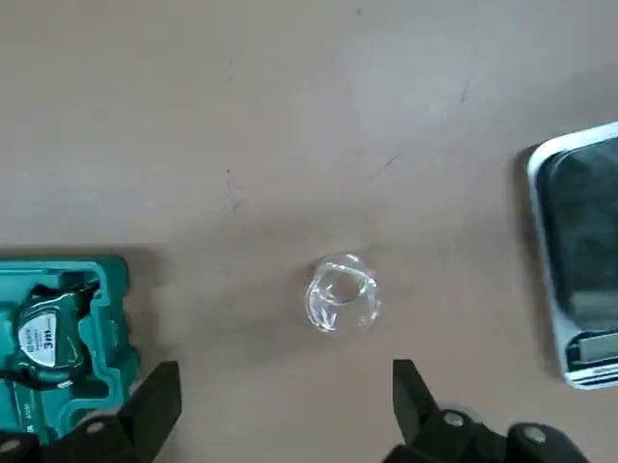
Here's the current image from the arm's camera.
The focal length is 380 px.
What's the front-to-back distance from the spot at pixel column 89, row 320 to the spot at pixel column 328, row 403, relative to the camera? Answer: Depth difference is 2.1 inches.
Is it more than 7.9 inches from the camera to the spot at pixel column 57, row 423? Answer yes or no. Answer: Yes
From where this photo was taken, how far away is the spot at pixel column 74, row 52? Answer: The spot at pixel column 74, row 52 sits about 11.5 inches away.
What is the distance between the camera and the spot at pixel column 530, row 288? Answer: 11.9 inches.
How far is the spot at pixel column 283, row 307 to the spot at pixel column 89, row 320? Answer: Best guess: 5.9 inches.
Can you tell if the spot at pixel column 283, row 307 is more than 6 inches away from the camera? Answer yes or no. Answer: Yes
